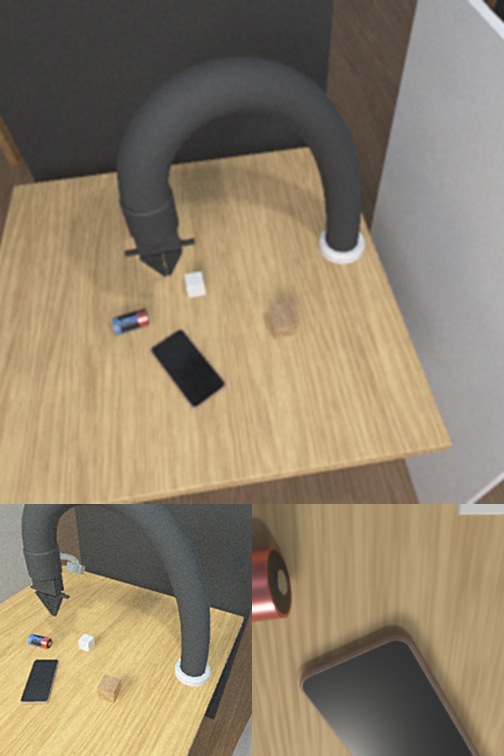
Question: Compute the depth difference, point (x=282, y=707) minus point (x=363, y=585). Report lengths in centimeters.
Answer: 4.1 centimetres.

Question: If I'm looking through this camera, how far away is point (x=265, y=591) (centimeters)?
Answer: 20.1 centimetres.

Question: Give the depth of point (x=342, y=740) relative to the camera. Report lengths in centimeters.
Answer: 27.2 centimetres.

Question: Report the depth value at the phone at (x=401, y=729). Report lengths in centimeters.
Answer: 26.6 centimetres.

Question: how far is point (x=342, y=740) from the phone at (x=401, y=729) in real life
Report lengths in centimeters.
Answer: 3.7 centimetres.

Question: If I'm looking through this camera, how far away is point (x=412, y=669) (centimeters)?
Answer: 24.5 centimetres.

